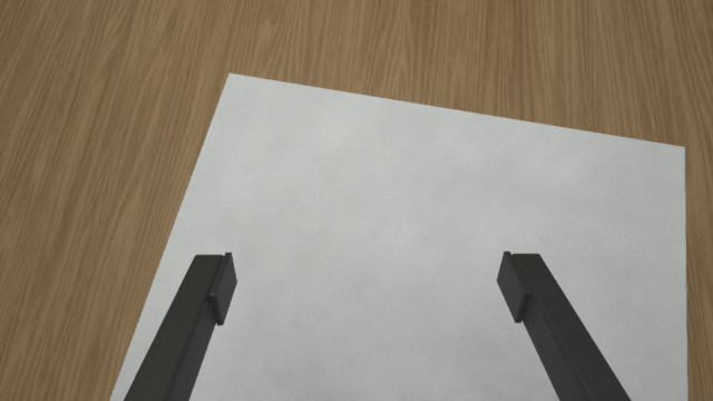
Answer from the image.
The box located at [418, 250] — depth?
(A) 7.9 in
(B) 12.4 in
A

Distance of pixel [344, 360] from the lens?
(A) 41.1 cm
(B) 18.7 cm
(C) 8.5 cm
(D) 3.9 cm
B

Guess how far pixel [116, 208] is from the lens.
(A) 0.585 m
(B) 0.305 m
B

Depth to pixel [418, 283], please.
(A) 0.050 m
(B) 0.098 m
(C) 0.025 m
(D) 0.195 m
D

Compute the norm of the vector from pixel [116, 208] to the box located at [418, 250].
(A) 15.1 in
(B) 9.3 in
B

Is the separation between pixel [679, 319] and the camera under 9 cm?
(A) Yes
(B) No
B

